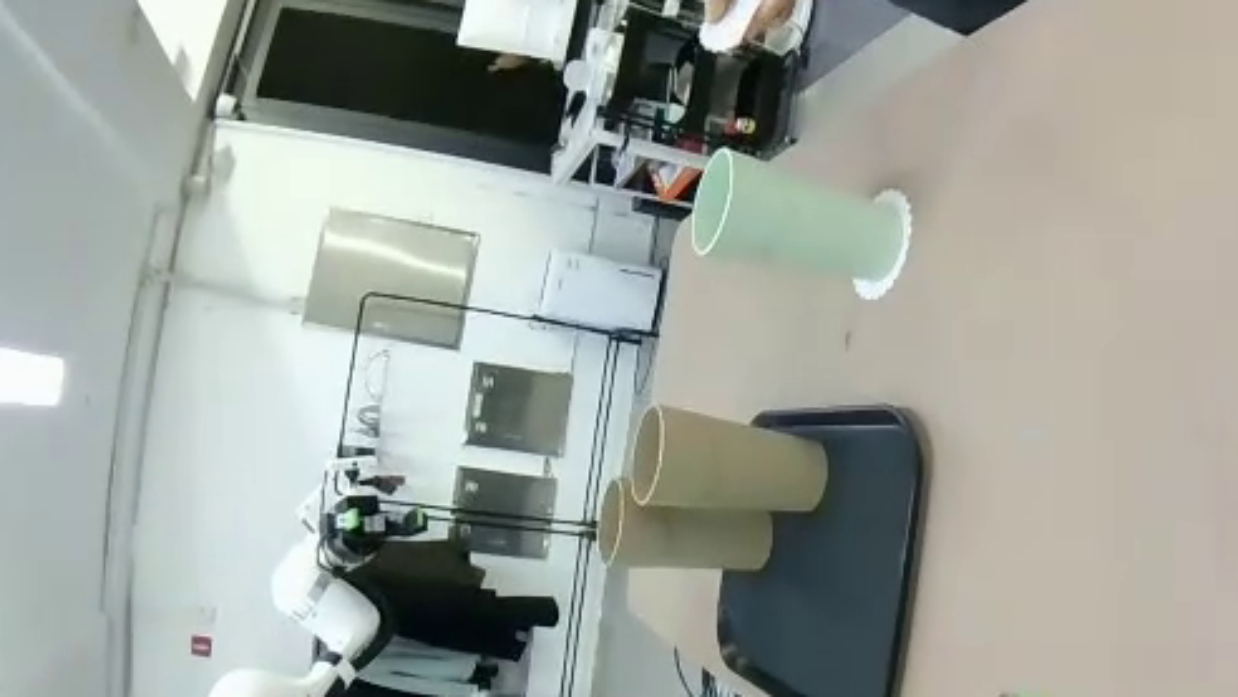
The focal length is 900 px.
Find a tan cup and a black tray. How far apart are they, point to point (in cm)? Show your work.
Tan cup: at (705, 464), depth ≈ 73.9 cm
Black tray: at (811, 627), depth ≈ 78.0 cm
Gap across the image ≈ 17.1 cm
Depth gap = 78.0 - 73.9 = 4.1 cm
Distance = √(gap across the image² + depth gap²) = √(17.1² + 4.1²) = 17.6 cm
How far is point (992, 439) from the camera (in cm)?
57.9
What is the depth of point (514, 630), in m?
4.43
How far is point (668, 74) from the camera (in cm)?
337.4
